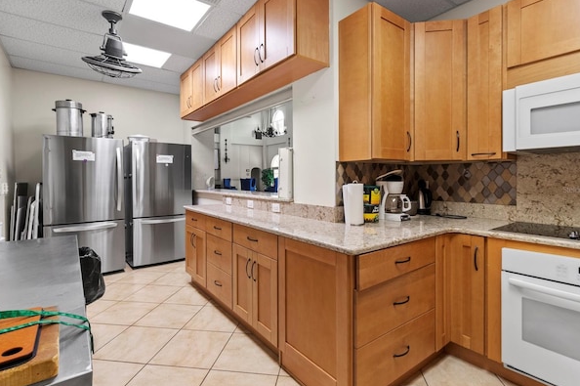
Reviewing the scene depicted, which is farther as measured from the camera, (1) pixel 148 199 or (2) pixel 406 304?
(1) pixel 148 199

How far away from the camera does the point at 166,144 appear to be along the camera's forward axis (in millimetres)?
4243

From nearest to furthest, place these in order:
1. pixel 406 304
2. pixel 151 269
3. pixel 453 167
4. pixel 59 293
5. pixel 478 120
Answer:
pixel 59 293, pixel 406 304, pixel 478 120, pixel 453 167, pixel 151 269

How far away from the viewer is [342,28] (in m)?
2.23

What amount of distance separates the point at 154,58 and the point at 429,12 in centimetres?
310

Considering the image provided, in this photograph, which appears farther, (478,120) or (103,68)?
(103,68)

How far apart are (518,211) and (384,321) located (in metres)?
1.47

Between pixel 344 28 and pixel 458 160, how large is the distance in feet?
4.41

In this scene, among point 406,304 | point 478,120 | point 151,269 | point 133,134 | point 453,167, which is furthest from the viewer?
point 133,134

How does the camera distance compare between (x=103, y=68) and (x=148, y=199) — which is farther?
(x=148, y=199)

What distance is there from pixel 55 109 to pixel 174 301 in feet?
9.68

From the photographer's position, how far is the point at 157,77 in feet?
14.2

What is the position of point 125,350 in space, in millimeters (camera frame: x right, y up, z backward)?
(-1193, -1138, -2137)

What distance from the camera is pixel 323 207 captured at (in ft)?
7.74

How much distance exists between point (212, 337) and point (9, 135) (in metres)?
3.67

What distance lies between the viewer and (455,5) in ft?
8.19

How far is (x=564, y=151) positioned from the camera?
2.00m

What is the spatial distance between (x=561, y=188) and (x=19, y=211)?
5.22 meters

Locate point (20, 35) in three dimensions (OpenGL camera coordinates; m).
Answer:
(-2.80, 1.64, -3.01)

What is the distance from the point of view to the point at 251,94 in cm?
303

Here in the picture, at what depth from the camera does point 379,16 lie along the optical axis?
2058 millimetres

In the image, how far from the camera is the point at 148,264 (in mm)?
4163

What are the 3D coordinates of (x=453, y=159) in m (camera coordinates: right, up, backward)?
(1.25, 0.26, -2.28)
